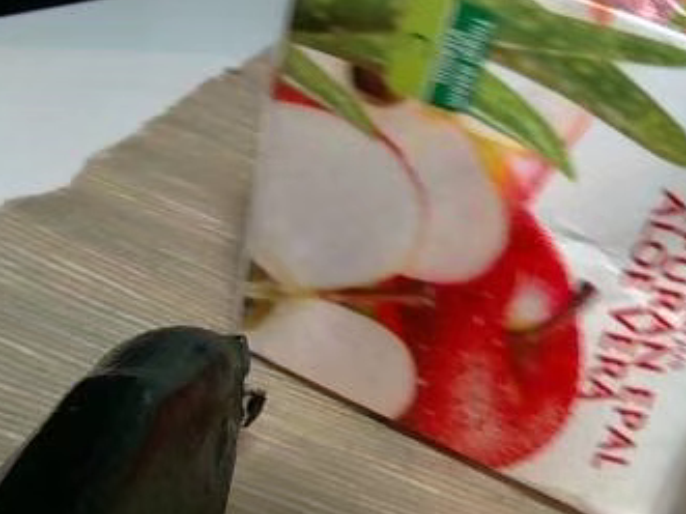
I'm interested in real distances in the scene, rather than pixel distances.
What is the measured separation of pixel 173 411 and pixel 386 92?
0.049 m

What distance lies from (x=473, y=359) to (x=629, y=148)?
3.7 centimetres

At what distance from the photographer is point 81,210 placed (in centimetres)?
16.2

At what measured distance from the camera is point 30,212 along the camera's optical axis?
0.515 ft

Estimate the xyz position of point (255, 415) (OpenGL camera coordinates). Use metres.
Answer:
(-0.013, -0.024, -0.127)

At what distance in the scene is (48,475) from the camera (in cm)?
6.7

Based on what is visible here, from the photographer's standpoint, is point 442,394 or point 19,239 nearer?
point 442,394

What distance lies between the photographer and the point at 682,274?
105 millimetres

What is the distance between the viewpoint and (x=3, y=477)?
0.222 ft

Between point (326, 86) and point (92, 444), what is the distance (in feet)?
0.186

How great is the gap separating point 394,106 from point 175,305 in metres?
0.058

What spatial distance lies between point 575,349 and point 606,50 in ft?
0.131

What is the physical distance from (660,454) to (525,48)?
62 mm

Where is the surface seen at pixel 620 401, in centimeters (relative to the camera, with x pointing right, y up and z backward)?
(3.9, -2.0, -11.3)

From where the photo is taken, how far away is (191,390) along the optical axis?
8.4cm

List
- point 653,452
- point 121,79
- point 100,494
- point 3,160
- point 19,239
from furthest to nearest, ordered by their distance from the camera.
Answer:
1. point 121,79
2. point 3,160
3. point 19,239
4. point 653,452
5. point 100,494

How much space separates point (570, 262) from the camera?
106 mm

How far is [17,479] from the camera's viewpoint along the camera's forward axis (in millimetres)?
67

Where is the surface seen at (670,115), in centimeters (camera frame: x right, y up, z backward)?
(3.9, 1.7, -9.7)

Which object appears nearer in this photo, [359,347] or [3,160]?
[359,347]

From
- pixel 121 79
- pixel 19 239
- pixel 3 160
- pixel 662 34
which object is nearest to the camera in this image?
pixel 662 34

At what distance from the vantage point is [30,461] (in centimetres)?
6.9
